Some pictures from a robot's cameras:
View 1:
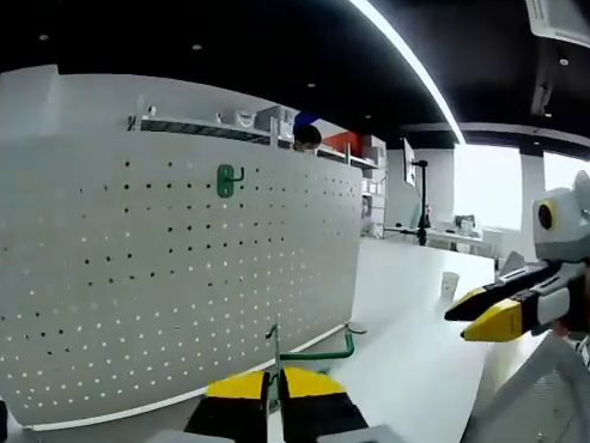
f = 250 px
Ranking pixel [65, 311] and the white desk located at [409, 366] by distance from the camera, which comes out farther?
white desk located at [409, 366]
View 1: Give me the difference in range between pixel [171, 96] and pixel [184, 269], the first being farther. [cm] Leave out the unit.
215.0
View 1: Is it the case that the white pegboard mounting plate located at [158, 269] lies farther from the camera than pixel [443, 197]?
No
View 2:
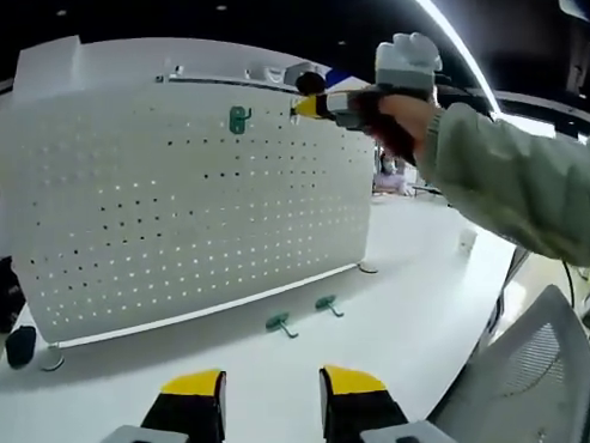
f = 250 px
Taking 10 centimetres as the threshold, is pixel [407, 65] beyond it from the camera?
Yes
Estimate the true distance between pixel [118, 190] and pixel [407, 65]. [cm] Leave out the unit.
37.3
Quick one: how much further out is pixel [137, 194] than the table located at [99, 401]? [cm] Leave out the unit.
11.6
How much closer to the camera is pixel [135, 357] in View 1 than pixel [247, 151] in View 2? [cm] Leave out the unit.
14.2
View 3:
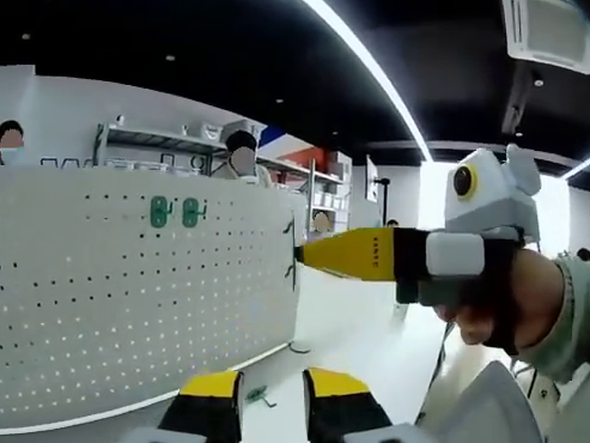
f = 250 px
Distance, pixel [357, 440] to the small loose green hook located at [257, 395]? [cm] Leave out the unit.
40.2
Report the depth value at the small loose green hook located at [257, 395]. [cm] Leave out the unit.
35.9
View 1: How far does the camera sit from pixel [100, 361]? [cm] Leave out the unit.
20.2
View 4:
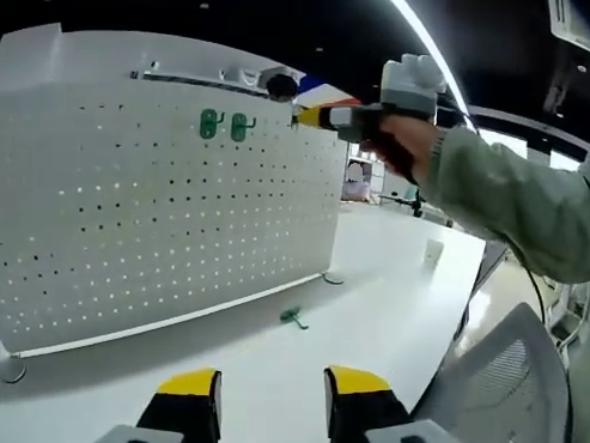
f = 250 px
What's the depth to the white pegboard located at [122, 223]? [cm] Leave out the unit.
27.5
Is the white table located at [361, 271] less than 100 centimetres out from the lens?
Yes
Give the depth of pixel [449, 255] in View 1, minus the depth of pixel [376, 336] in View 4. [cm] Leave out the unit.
111.4
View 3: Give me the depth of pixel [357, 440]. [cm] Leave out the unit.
4.7
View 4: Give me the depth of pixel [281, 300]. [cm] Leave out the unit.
48.9
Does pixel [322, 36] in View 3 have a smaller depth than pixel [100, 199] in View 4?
No
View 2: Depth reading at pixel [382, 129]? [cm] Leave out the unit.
25.8
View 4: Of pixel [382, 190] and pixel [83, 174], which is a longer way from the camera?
pixel [382, 190]
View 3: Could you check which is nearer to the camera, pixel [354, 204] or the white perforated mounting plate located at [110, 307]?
white perforated mounting plate located at [110, 307]
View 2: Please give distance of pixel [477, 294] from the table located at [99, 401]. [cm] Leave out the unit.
75.3
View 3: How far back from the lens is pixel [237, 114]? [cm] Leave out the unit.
348.0
